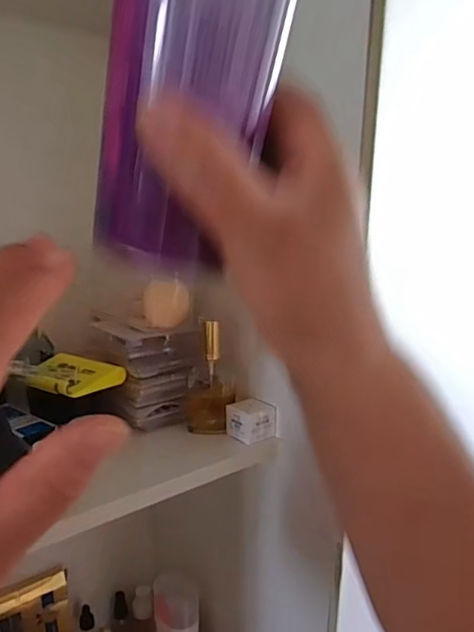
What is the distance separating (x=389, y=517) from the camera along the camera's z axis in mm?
248

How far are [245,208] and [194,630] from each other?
0.637 meters

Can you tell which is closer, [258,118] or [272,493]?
[258,118]

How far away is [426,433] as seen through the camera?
0.768 ft

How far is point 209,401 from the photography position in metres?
0.538

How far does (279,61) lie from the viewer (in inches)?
8.29

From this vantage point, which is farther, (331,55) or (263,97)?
(331,55)

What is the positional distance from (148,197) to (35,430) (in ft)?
1.135

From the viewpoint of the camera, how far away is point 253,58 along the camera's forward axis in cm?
20.4

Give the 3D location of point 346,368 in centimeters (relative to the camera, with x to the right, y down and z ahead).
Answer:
(4.5, 2.3, 21.8)

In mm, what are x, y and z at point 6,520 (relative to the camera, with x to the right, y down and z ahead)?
(-74, 66, 157)

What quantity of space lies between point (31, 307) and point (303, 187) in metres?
0.109

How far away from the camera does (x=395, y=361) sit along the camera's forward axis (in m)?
0.221

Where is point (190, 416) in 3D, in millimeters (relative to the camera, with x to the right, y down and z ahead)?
(-50, 108, 537)

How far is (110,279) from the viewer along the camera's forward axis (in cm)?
62.6

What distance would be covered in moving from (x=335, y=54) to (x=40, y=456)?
356 millimetres

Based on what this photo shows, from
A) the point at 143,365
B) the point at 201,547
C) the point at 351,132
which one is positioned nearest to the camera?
the point at 351,132

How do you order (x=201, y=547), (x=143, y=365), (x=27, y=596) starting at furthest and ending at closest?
(x=201, y=547) → (x=27, y=596) → (x=143, y=365)

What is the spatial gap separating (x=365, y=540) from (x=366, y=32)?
1.103 feet

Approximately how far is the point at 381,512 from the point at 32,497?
6.69 inches

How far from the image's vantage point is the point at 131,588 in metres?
0.736

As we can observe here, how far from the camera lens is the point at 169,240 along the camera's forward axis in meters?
0.223
